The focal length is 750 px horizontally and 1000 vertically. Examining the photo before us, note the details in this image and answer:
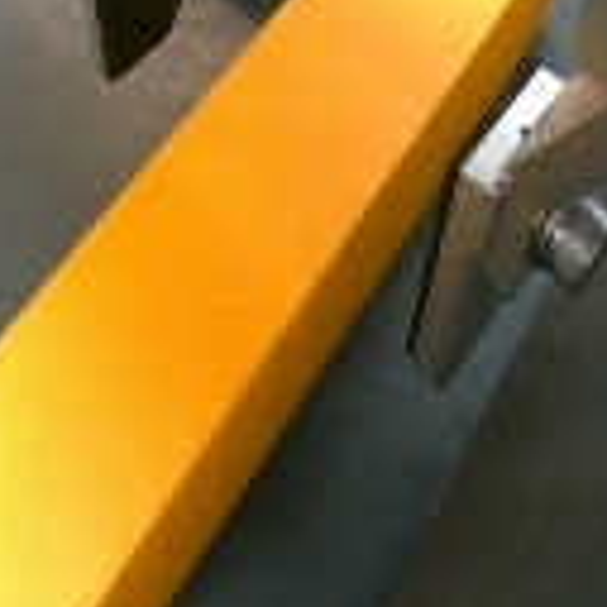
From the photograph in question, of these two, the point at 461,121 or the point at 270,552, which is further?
the point at 461,121

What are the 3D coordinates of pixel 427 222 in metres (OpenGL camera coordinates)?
(0.030, 0.015, -0.187)

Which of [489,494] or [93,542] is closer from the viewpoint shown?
[93,542]

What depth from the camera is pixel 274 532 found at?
5.99 inches

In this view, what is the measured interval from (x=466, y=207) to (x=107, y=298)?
6.2 centimetres

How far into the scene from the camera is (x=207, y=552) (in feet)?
0.490

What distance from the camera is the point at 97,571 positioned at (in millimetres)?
110

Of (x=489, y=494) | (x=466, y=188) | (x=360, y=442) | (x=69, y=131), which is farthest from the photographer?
(x=69, y=131)

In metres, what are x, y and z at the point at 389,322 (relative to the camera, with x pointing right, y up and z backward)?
(0.019, -0.003, -0.174)

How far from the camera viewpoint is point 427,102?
153 mm

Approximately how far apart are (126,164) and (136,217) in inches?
2.15

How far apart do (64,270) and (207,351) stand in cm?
2.9

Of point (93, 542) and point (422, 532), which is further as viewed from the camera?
point (422, 532)

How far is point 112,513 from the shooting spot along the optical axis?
0.113 m

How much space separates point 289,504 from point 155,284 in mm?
48

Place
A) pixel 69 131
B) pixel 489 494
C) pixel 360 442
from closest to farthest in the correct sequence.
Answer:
pixel 489 494, pixel 360 442, pixel 69 131

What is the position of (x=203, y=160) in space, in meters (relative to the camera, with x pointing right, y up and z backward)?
(-0.019, 0.021, -0.142)

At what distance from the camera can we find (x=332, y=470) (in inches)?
6.25

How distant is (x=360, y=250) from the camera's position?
149mm

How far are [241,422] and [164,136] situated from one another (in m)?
0.082

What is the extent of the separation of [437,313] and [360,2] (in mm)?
65

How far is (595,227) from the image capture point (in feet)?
0.351

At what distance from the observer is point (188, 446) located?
0.390 feet
